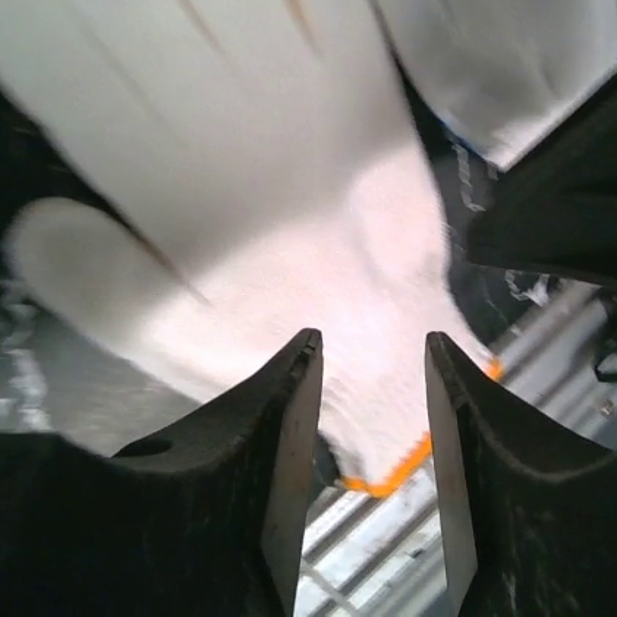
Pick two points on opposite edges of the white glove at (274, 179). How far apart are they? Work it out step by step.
True span ≈ 15.1 cm
Edges: (9, 255), (417, 139)
Span in the image = √((417 - 9)² + (255 - 139)²) = 424 px
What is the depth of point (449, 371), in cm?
11.2
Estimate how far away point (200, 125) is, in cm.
19.2
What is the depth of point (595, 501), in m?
0.039
